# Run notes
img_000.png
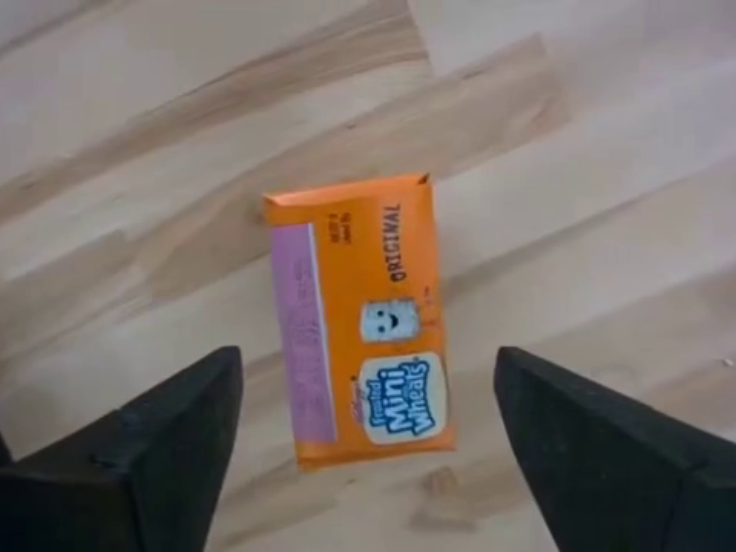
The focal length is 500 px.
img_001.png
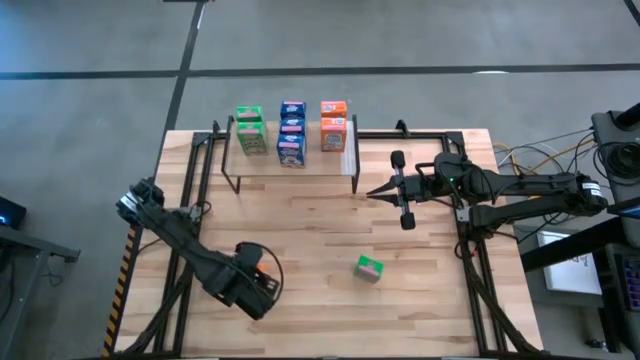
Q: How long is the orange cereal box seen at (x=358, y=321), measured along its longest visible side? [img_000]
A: About 0.069 meters.
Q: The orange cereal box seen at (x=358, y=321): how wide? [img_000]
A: The orange cereal box seen at (x=358, y=321): about 0.040 meters.
